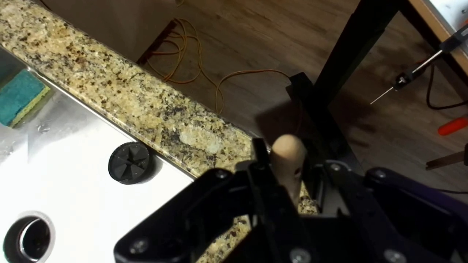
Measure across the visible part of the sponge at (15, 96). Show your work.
Physical span ~ 7.6 cm
Endpoints: (4, 85), (30, 110)
Apparent span = sqrt((30 - 4)**2 + (110 - 85)**2) = 36 px
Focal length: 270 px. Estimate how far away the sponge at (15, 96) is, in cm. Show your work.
Depth = focal length * physical span / apparent span = 270 * 7.6 / 36 = 57.0 cm
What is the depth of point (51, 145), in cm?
56.3
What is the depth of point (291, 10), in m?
1.437
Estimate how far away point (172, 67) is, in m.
1.379
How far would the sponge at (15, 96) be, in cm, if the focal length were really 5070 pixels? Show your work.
Depth = focal length * physical span / apparent span = 5070 * 7.6 / 36 = 1070.3 cm
